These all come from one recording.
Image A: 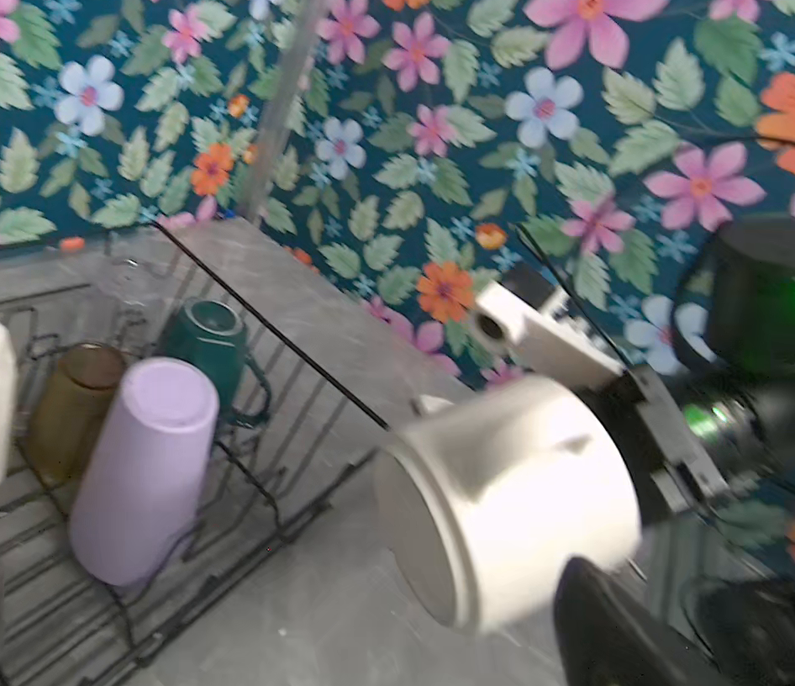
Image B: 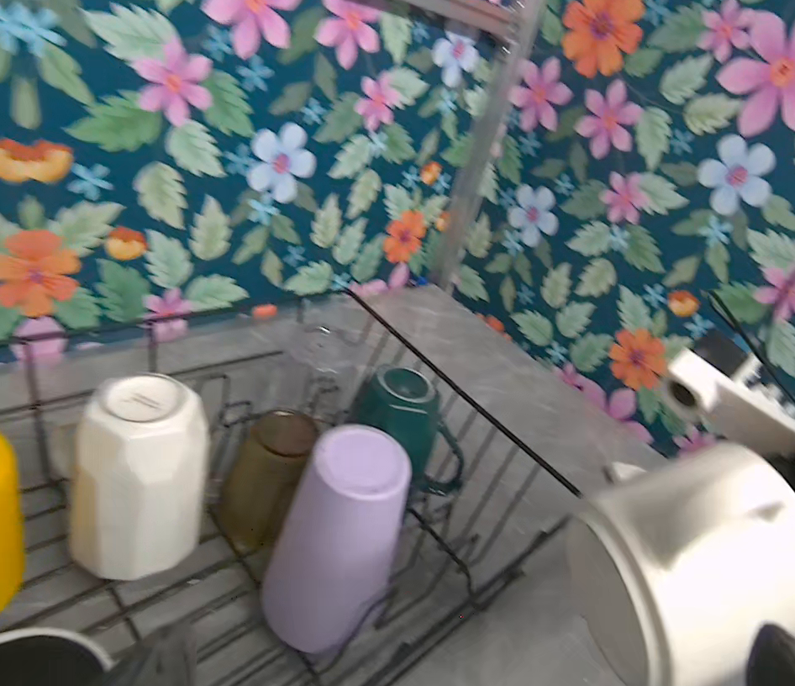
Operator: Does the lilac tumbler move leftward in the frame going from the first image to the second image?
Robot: no
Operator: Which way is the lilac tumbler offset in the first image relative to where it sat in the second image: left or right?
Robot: left
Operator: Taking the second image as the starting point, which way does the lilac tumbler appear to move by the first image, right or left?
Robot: left
